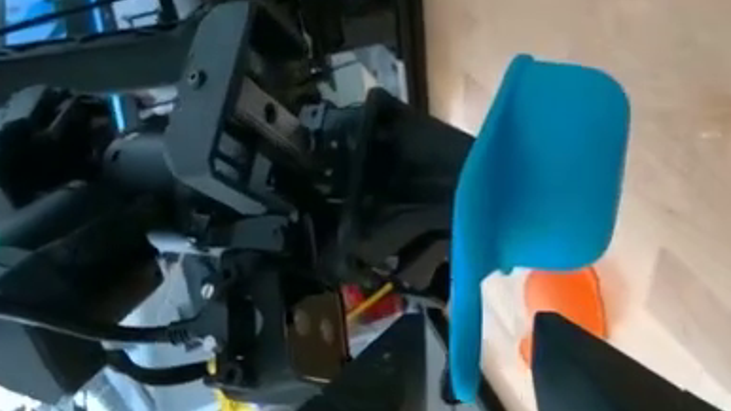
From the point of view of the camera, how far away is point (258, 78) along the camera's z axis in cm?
18.8

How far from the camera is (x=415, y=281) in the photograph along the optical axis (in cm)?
25.3

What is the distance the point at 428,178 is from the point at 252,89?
7.0 centimetres

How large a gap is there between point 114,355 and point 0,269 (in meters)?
0.049

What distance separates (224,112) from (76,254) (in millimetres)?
97

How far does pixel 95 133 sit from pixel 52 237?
78 millimetres

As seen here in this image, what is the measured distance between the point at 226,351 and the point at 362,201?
7.2cm

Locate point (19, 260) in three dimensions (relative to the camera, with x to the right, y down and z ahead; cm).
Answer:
(-11.6, 1.9, 22.0)

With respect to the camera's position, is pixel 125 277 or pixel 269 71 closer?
pixel 269 71

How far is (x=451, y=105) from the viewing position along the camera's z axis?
0.511 metres

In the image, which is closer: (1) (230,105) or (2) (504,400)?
(1) (230,105)

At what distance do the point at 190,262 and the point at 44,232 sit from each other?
5.1 centimetres

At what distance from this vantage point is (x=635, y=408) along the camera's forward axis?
2.69 inches

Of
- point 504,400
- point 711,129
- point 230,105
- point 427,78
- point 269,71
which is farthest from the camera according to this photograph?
point 504,400

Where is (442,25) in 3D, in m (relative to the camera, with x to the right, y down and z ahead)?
(0.061, -0.139, 0.477)

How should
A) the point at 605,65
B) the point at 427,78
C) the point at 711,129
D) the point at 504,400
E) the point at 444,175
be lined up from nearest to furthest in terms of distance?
the point at 444,175, the point at 711,129, the point at 605,65, the point at 427,78, the point at 504,400

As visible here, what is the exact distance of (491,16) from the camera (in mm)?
397

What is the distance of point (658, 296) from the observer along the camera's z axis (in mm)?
314

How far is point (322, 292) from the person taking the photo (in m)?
0.241

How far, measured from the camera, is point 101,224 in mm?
243

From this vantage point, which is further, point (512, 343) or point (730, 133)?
point (512, 343)

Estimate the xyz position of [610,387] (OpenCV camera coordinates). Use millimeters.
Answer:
(31, 23, 74)

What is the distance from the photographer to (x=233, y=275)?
0.755 feet
